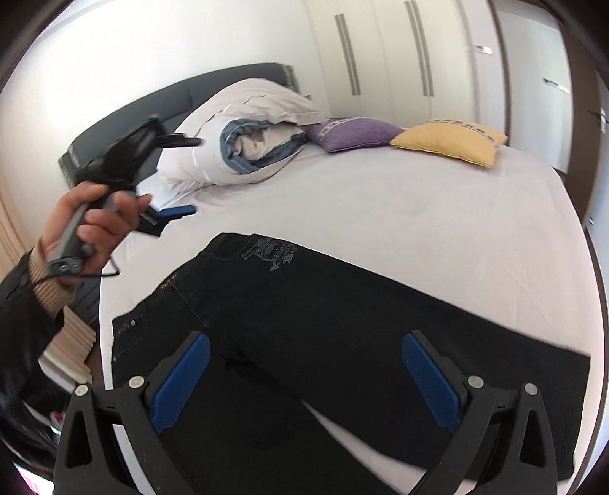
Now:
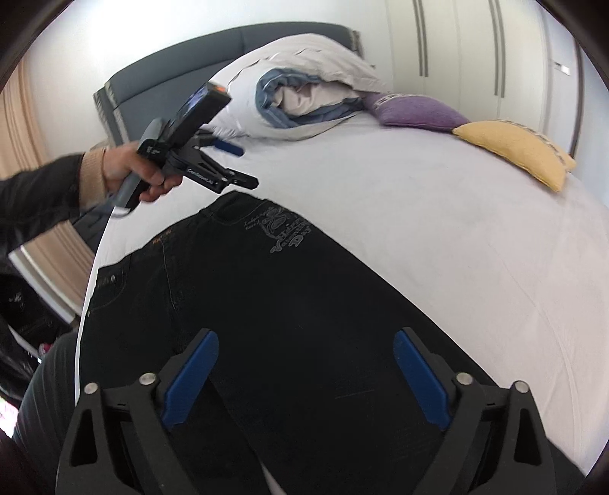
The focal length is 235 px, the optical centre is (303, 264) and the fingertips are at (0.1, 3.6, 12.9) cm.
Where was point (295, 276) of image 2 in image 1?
[295, 282]
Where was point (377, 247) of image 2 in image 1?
[348, 248]
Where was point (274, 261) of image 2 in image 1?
[275, 276]
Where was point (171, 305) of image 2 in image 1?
[204, 325]
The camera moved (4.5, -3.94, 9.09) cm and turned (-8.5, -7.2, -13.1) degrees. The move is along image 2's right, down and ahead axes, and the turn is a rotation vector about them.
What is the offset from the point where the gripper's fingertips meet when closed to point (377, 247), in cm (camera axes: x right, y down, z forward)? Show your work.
Same point in image 1: (348, 248)
Lens distortion: too large to triangulate
Depth by eye ~ 30.2 cm
Right of the camera ~ 9.8 cm
Down from the camera ~ -2.3 cm
From the fingertips = (right, down, depth) - fingertips = (9.8, -2.3, 30.2) - (0.1, 3.6, 12.9) = (9.7, -5.9, 17.3) cm
Between the fingers? no
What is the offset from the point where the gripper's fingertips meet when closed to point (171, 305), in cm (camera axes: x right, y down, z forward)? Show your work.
Same point in image 1: (204, 325)
Lens distortion: too large to triangulate
Depth by eye ~ 27.2 cm
Right of the camera ~ -17.4 cm
Down from the camera ~ 5.4 cm
From the fingertips = (right, down, depth) - fingertips = (-17.4, 5.4, 27.2) - (0.1, 3.6, 12.9) = (-17.5, 1.8, 14.3) cm
Between the fingers? no
